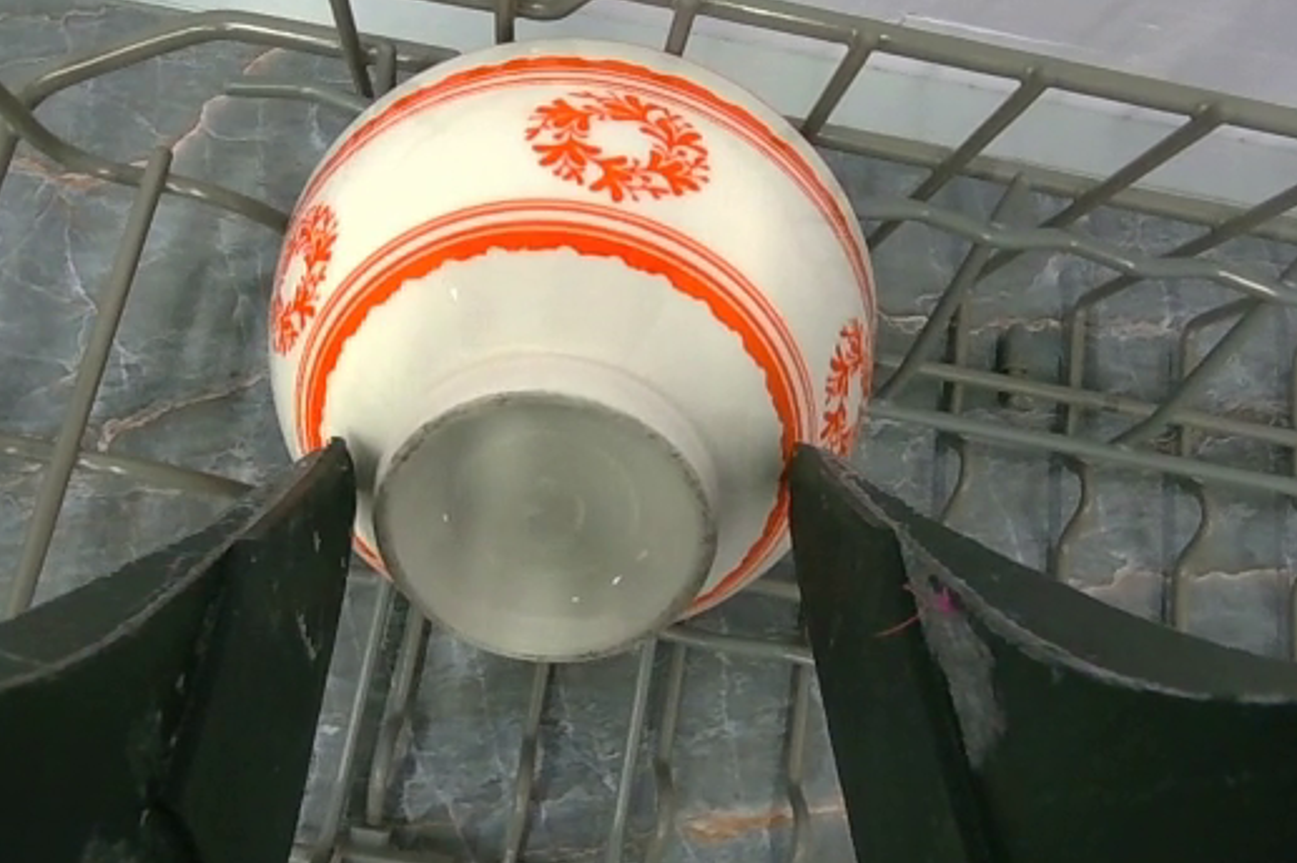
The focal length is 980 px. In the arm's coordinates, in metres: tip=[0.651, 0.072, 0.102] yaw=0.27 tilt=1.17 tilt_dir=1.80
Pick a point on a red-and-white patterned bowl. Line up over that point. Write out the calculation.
Red-and-white patterned bowl: at (573, 304)
Spot straight below the gripper: (570, 475)
Error right in the picture ≈ -0.002 m
Error up in the picture ≈ 0.020 m
Picture right, in the arm's axes = (cos(yaw), sin(yaw)) = (cos(0.27), sin(0.27)) = (0.964, 0.267)
Picture up, in the arm's axes = (-sin(yaw), cos(yaw)) = (-0.267, 0.964)
Move = error right × picture right + error up × picture up = -0.002 × (0.964, 0.267) + 0.020 × (-0.267, 0.964) = (-0.007, 0.019) m
Goal = tip + move = (0.651, 0.072) + (-0.007, 0.019) = (0.644, 0.091) m
Distance to move = √((-0.007)² + 0.019²) = 0.02025 m
Lined up before the move (within 0.02 m)? 0.02025 ≥ 0.02, so no
